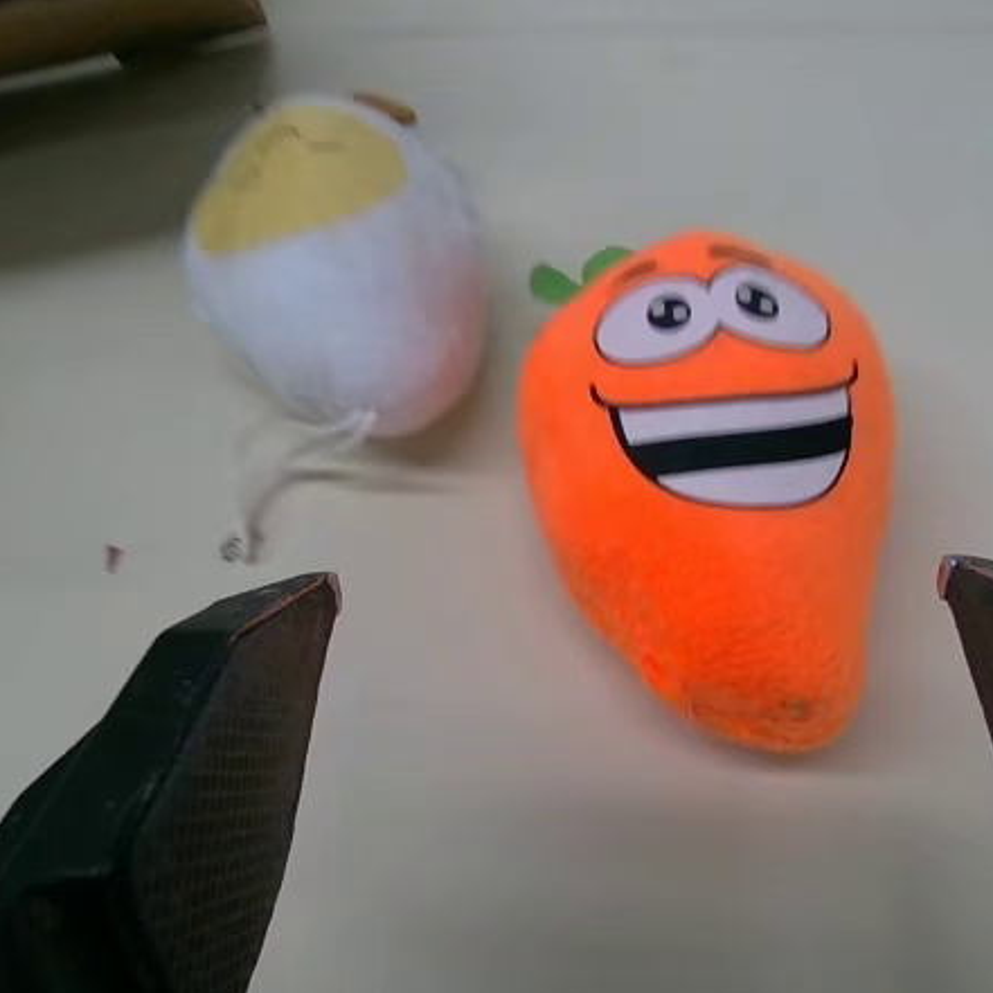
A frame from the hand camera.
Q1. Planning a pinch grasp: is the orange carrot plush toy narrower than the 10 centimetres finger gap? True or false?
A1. true

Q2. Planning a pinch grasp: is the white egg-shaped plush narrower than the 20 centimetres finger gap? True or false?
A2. true

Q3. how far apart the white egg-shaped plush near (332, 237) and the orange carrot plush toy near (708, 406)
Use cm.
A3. 8.4 centimetres

